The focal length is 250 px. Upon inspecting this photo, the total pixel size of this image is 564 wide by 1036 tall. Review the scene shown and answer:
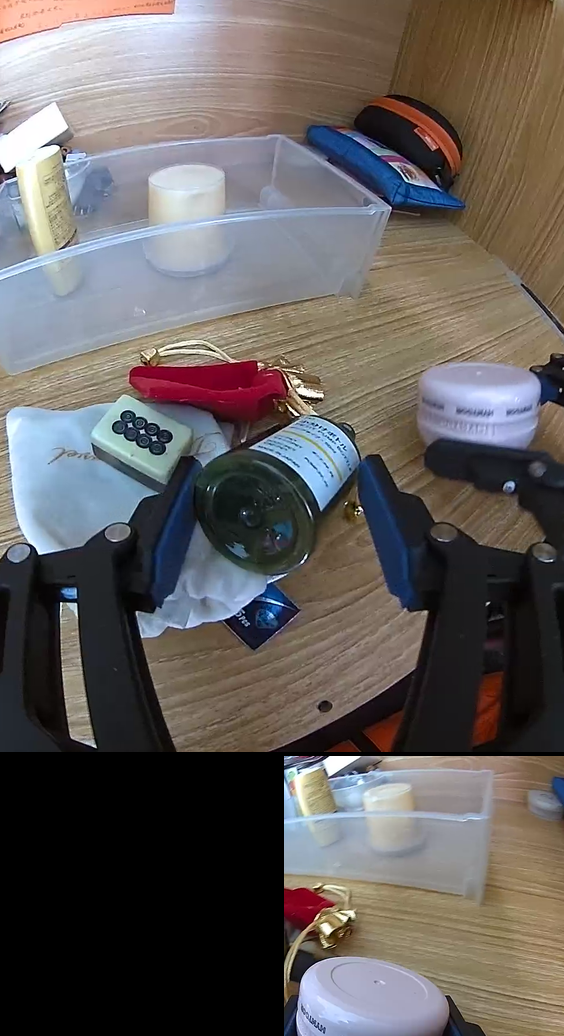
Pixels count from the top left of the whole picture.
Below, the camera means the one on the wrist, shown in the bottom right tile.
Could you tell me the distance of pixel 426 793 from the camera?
1.025 ft

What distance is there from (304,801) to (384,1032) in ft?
0.913

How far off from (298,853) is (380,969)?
0.631 feet

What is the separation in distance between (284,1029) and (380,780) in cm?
32.1

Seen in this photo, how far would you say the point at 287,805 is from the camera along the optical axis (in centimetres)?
28.3

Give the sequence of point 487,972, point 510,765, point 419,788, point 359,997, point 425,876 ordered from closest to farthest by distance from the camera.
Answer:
point 359,997 → point 487,972 → point 425,876 → point 419,788 → point 510,765

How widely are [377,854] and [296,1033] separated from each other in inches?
6.29

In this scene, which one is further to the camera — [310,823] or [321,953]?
[310,823]

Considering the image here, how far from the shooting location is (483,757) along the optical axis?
365 millimetres

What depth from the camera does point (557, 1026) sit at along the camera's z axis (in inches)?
4.82

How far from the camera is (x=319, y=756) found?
34.3 centimetres

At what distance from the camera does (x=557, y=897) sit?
0.692 ft

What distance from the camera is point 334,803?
0.289m

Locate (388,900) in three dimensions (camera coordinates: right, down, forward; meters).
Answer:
(-0.031, 0.004, 0.216)

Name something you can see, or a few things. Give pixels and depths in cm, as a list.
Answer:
- round pink HYNTOOR case (373,1018): 6.6 cm

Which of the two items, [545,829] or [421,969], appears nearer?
[421,969]

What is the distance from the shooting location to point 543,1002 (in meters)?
0.136

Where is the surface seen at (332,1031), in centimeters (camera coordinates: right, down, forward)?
(-2.7, 4.1, 6.3)
